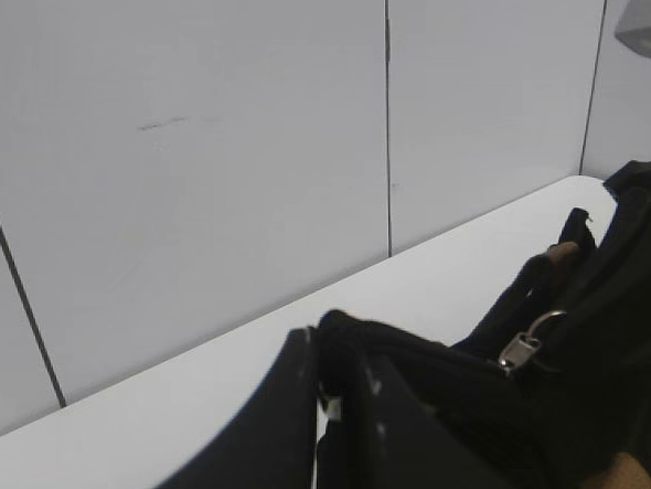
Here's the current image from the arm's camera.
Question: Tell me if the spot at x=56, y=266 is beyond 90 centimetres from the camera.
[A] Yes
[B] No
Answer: [B] No

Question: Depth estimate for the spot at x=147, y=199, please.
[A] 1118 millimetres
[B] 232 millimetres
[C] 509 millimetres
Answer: [C] 509 millimetres

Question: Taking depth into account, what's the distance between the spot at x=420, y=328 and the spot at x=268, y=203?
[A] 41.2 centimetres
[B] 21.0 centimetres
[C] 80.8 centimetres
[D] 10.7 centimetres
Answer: [B] 21.0 centimetres

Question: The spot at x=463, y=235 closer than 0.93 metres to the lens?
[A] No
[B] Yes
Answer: [B] Yes

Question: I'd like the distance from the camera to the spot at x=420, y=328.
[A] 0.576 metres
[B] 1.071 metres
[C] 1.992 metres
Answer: [A] 0.576 metres

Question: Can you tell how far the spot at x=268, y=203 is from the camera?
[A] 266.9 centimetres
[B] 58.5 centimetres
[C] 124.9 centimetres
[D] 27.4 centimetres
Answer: [B] 58.5 centimetres

